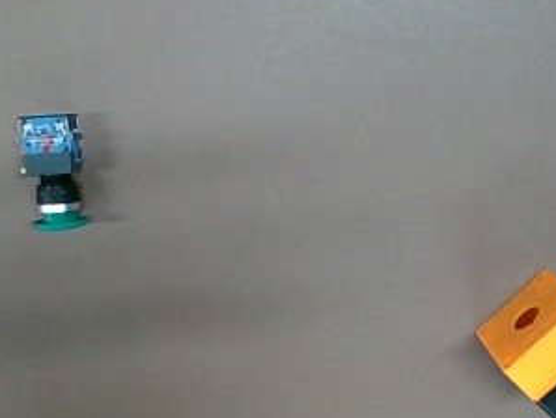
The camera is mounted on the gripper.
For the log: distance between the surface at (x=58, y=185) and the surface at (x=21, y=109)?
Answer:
6.3 centimeters
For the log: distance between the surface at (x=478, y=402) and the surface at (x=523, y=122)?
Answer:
21.6 centimeters
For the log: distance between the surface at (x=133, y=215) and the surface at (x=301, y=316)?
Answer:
14.4 centimeters
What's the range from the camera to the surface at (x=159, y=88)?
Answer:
50.5 centimeters
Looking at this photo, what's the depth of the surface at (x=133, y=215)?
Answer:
52.4 centimeters
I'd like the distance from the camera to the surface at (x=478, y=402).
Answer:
55.3 centimeters
